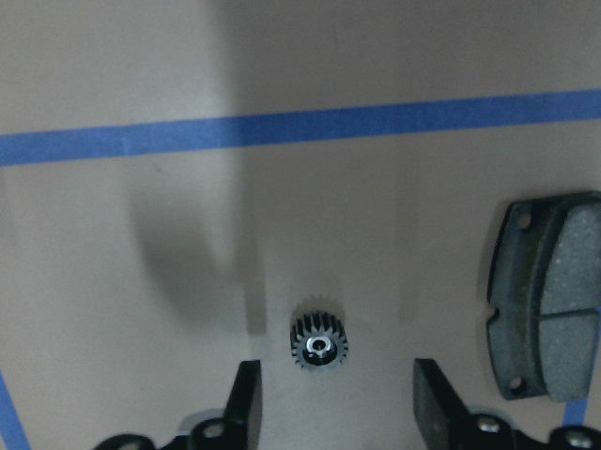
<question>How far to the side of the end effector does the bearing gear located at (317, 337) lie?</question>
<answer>0.007 metres left, more or less.</answer>
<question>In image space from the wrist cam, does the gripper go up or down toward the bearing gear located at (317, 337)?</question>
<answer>Shift up.</answer>
